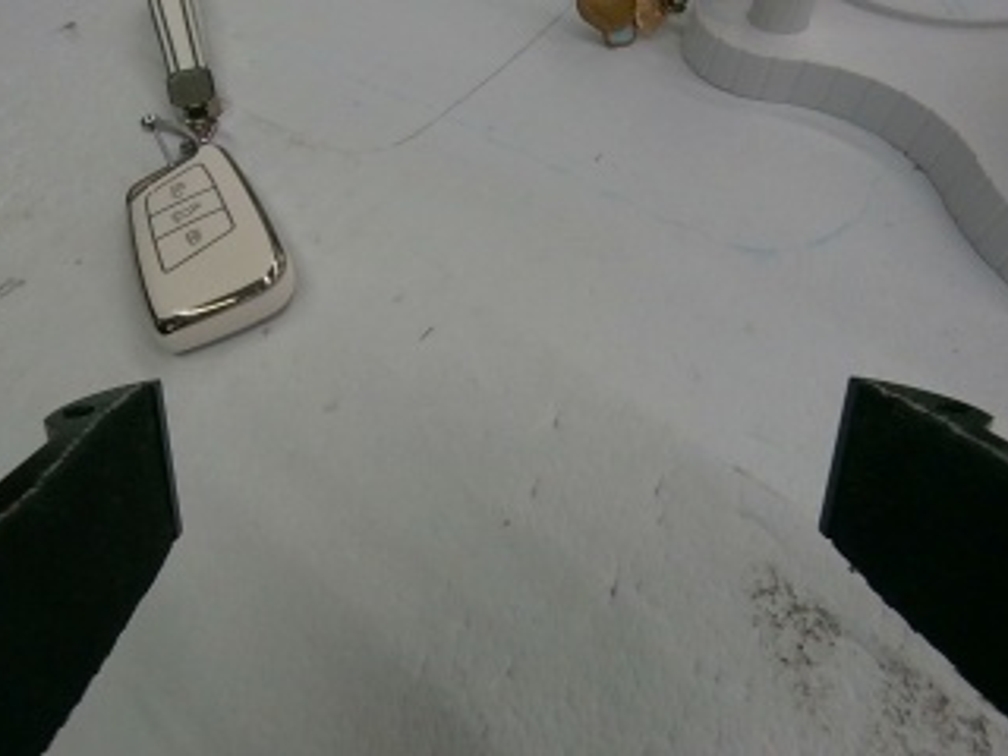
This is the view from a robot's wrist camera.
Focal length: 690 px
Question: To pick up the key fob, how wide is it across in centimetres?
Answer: A gripper closing on the key fob needs an opening of about 3.6 centimeters.

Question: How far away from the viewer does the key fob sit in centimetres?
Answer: The estimated depth of the key fob from the camera is 18.3 centimeters.

